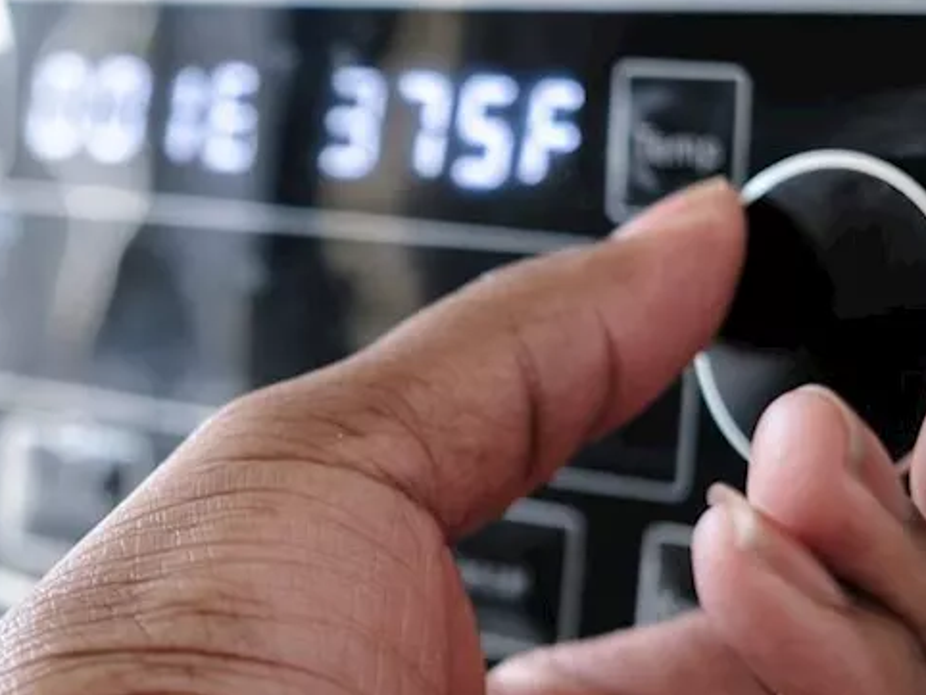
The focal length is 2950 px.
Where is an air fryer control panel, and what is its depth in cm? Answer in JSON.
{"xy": [560, 123], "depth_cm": 36.7}
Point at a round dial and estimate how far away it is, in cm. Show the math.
Position in the image: (844, 298)
Endpoints: (744, 457), (901, 169)
Apparent size = √((901 − 744)² + (457 − 169)²) = 328 px
Actual size ≈ 3.8 cm
Distance = focal length × actual size / apparent size = 2950 × 3.8 / 328 = 34.2 cm
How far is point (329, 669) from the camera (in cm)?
32.6
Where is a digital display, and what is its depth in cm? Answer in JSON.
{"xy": [304, 110], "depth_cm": 39.0}
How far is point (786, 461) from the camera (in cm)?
28.5
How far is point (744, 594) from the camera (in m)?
0.283
